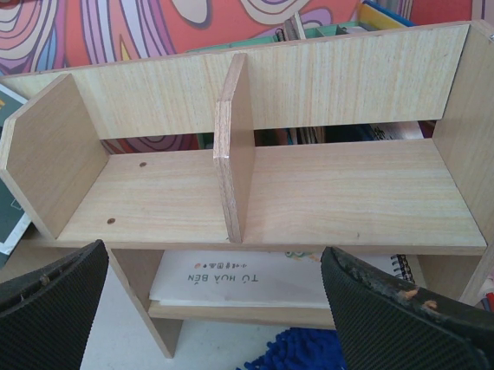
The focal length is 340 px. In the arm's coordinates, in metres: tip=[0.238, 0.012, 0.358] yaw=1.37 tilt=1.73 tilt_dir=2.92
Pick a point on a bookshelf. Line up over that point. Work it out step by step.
Bookshelf: pixel (415, 197)
Going straight down, the gripper lands at: (243, 364)
Offset right in the image ≈ 0.156 m
Offset up in the image ≈ 0.130 m
Image right, in the arm's axes = (cos(yaw), sin(yaw)) = (cos(1.37), sin(1.37)) = (0.199, 0.980)
Image up, in the arm's axes = (-sin(yaw), cos(yaw)) = (-0.980, 0.199)
Move = offset right * image right + offset up * image up = 0.156 * (0.199, 0.980) + 0.130 * (-0.980, 0.199) = (-0.096, 0.179) m
Target = tip + move = (0.238, 0.012) + (-0.096, 0.179) = (0.142, 0.191) m
Length of the move = sqrt((-0.096)^2 + 0.179^2) = 0.203 m
Lined up before the move (within 0.02 m)? 0.203 >= 0.02, so no
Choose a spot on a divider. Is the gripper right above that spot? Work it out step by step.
Divider: pixel (234, 139)
Going straight down, the gripper lands at: (243, 364)
Offset right in the image ≈ 0.011 m (measured in the arm's xy plane; from this camera angle, the point appears left of the landing spot)
Offset up in the image ≈ 0.124 m
Image right, in the arm's axes = (cos(yaw), sin(yaw)) = (cos(1.37), sin(1.37)) = (0.199, 0.980)
Image up, in the arm's axes = (-sin(yaw), cos(yaw)) = (-0.980, 0.199)
Move = offset right * image right + offset up * image up = 0.011 * (0.199, 0.980) + 0.124 * (-0.980, 0.199) = (-0.119, 0.035) m
Target = tip + move = (0.238, 0.012) + (-0.119, 0.035) = (0.119, 0.047) m
Length of the move = sqrt((-0.119)^2 + 0.035^2) = 0.124 m
Lined up (within 0.02 m)? 0.124 >= 0.02, so no
